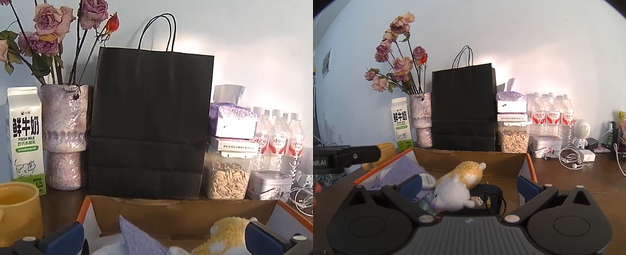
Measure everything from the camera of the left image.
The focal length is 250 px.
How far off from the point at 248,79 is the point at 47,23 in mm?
514

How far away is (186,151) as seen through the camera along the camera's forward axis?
1.807ft

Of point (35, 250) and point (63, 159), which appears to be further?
point (63, 159)

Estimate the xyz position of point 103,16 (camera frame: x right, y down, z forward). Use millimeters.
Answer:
(-99, -212, 442)

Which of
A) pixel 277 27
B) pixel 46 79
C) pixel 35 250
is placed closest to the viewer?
pixel 35 250

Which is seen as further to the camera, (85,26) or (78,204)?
(78,204)

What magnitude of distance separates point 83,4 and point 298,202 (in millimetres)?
655

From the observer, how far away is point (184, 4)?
616 millimetres

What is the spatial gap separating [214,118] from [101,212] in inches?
12.02

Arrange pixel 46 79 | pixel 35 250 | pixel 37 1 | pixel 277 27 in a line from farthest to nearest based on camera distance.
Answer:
pixel 277 27 → pixel 37 1 → pixel 46 79 → pixel 35 250

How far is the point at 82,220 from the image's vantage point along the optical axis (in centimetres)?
29.6

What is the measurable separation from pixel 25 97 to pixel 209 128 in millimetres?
403

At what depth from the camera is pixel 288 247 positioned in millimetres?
85

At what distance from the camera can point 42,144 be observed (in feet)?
1.708

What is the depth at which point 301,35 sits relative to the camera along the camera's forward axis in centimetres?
64.8

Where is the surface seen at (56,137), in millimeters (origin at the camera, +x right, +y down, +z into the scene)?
(-215, 16, 516)

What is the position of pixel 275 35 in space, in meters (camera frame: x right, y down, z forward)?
(0.336, -0.276, 0.643)

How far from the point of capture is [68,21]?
0.431m

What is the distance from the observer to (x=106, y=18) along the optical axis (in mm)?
449

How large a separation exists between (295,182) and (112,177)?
53.4cm

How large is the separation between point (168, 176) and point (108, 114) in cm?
18.8

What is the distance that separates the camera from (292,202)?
0.549 meters
